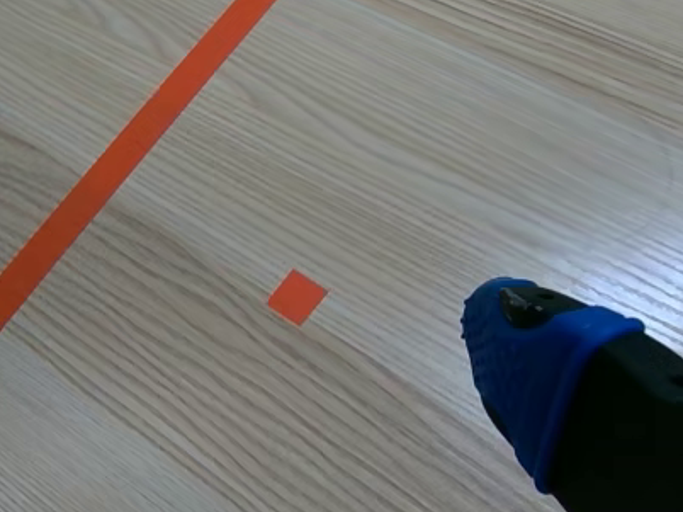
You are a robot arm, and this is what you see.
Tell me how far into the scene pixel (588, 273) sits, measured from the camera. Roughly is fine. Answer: 29 centimetres
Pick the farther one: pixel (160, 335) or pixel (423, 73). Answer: pixel (423, 73)
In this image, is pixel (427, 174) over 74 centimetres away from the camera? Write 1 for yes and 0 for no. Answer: 0
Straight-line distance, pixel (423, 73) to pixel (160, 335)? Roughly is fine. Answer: 18 centimetres
